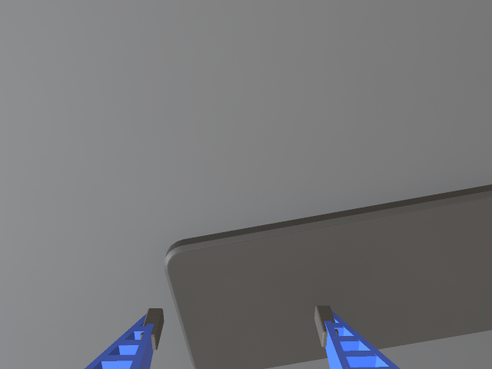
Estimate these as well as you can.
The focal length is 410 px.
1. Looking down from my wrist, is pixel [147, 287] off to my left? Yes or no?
yes
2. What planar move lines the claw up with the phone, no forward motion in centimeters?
4.1 cm right, 1.7 cm up
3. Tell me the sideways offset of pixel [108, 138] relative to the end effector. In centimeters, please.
4.7 cm left
